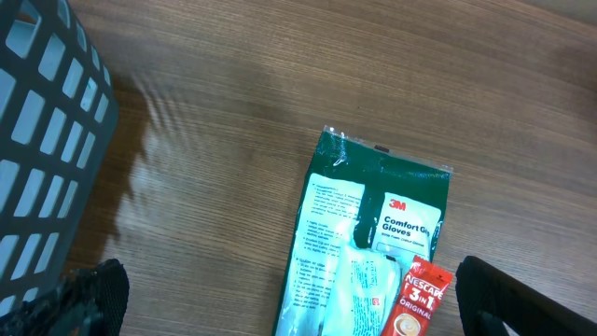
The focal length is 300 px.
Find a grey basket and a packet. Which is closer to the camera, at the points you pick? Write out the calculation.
Grey basket: at (59, 106), depth ~ 17.6 cm
Packet: at (427, 280), depth ~ 23.3 cm
Compare the depths: 17.6 < 23.3
Closer to the camera: grey basket
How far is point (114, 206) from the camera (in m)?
0.263
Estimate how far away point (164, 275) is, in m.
0.257
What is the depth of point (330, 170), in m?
0.285
